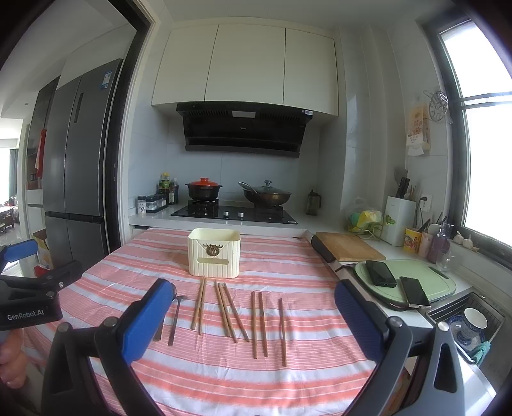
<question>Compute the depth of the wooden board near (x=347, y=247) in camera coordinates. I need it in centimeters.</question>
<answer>72.8 cm</answer>
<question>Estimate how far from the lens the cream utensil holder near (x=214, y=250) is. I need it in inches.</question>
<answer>22.7 in</answer>
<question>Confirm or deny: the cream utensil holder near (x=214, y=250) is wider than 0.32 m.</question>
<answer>nope</answer>
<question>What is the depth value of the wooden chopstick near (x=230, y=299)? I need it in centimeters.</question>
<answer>49.0 cm</answer>
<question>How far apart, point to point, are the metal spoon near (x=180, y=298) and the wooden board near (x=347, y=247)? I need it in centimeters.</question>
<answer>63.9 cm</answer>
